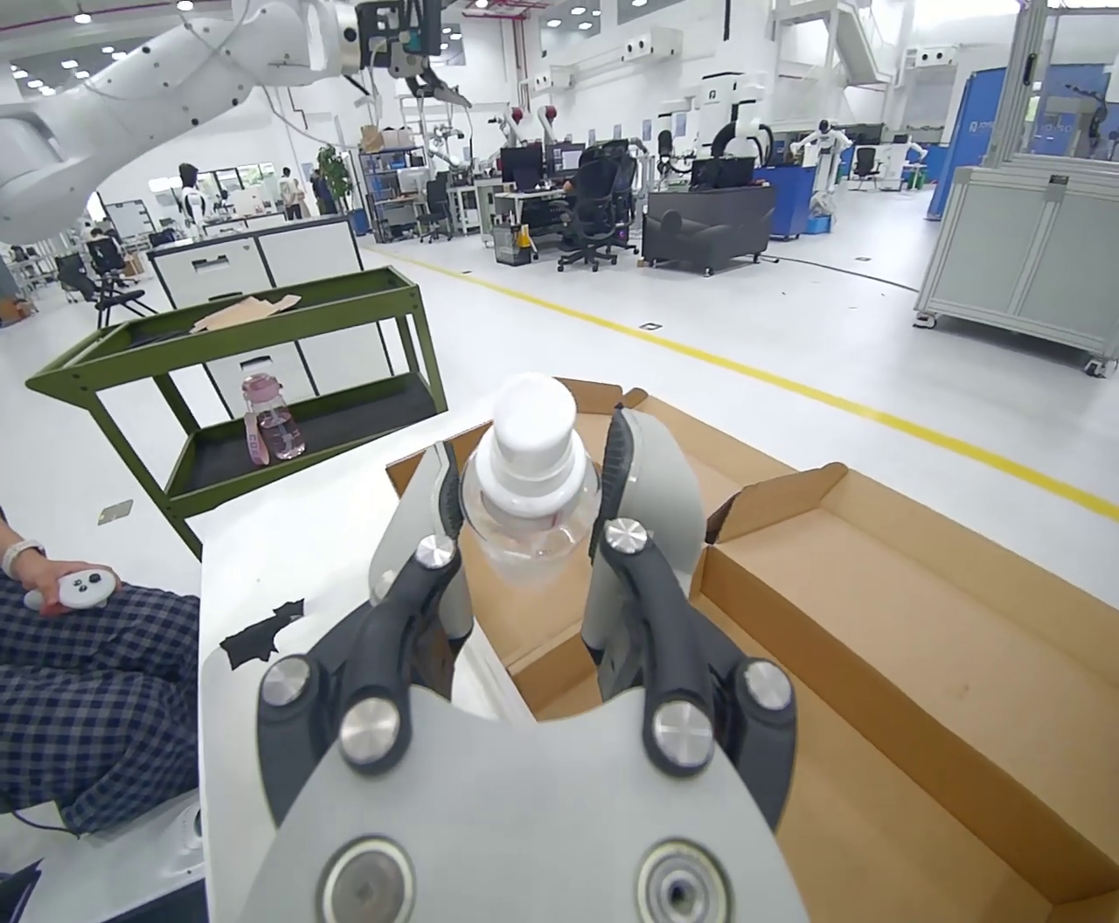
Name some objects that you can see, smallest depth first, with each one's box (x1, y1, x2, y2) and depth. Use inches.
1. pink water bottle: [242, 361, 306, 465]; 40.1 in
2. green metal cart: [27, 267, 447, 558]; 40.7 in
3. blue cabinet: [754, 164, 816, 239]; 150.9 in
4. black office chair: [557, 156, 627, 272]; 153.5 in
5. black office chair: [613, 148, 638, 252]; 159.7 in
6. computer monitor: [500, 143, 545, 191]; 166.8 in
7. computer monitor: [547, 142, 585, 179]; 172.8 in
8. green potted plant: [317, 146, 353, 213]; 208.5 in
9. computer monitor: [397, 167, 431, 194]; 217.4 in
10. black office chair: [417, 172, 453, 243]; 228.0 in
11. black office chair: [852, 146, 880, 190]; 234.5 in

